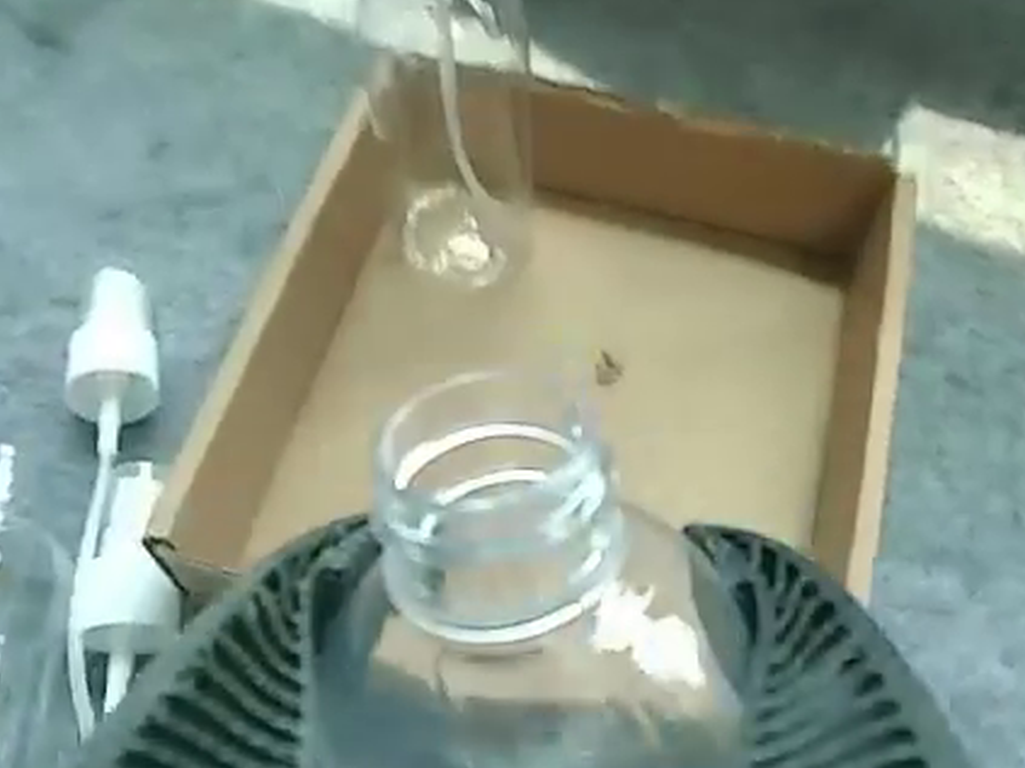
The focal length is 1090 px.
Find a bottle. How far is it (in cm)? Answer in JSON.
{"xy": [531, 662], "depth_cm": 9.8}
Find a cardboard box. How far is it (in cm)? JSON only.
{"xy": [720, 262], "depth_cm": 32.4}
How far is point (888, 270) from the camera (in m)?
0.276
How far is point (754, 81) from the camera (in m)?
0.366
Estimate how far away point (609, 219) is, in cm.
33.1
